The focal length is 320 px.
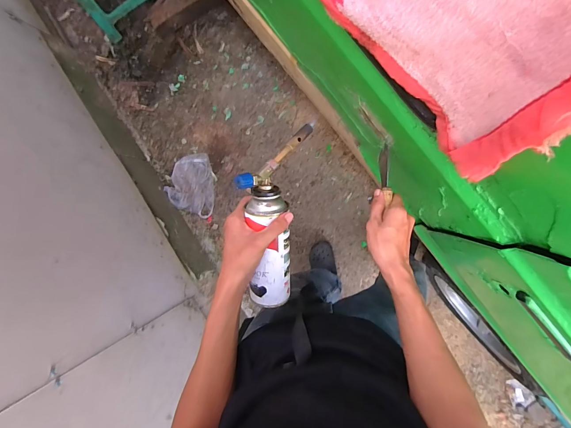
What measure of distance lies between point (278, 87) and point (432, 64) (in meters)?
1.149

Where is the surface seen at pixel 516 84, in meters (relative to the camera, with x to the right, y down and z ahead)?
(0.169, -0.095, 0.235)

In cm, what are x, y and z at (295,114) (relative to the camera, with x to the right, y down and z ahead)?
(4.2, -42.0, 135.3)

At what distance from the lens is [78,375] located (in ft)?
1.985

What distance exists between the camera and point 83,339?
660 mm

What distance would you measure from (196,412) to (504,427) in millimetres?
1479

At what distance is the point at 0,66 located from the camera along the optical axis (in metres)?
0.957

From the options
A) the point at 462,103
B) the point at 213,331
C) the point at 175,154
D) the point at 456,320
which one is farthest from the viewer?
the point at 175,154

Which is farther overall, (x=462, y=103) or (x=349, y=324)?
(x=349, y=324)

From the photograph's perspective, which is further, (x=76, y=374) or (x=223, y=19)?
(x=223, y=19)

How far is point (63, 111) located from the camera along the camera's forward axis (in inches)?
42.43

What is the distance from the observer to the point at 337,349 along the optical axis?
43.7 centimetres

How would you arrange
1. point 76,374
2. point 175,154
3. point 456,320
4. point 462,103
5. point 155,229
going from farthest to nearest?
point 175,154 → point 456,320 → point 155,229 → point 76,374 → point 462,103

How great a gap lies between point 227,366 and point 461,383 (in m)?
0.301

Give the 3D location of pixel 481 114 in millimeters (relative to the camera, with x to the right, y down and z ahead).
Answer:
(171, -87, 280)

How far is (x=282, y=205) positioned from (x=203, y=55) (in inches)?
47.16

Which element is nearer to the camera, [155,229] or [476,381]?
[155,229]

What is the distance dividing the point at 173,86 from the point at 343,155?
811 millimetres

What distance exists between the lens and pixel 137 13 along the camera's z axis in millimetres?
1446

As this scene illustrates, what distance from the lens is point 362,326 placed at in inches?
20.37

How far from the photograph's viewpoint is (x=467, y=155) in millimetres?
321

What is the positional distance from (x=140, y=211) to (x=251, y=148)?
0.523m

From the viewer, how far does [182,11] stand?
52.77 inches
